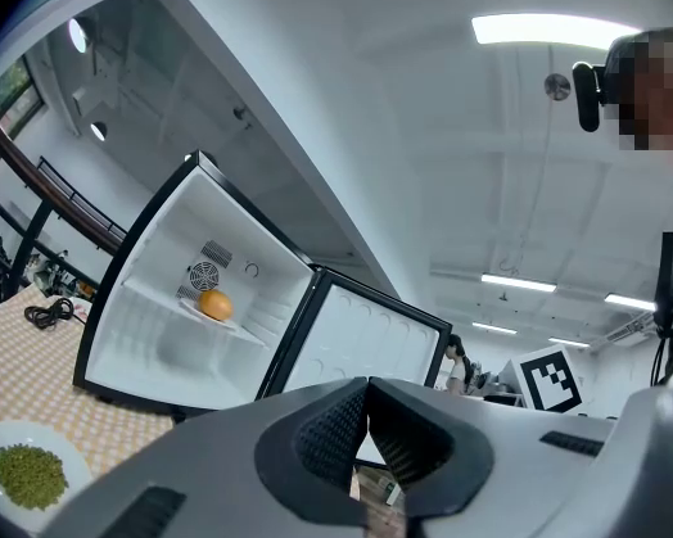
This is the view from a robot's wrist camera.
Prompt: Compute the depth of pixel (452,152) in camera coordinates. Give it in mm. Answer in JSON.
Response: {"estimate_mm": 1584}

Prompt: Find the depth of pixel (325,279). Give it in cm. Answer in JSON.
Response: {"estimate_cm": 51.0}

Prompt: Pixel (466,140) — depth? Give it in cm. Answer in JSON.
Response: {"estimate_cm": 141.2}

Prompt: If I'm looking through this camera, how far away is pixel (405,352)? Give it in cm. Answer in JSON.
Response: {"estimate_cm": 47.1}

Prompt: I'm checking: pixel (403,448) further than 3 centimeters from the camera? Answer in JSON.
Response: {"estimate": true}

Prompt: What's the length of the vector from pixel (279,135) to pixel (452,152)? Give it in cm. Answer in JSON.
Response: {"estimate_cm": 161.2}

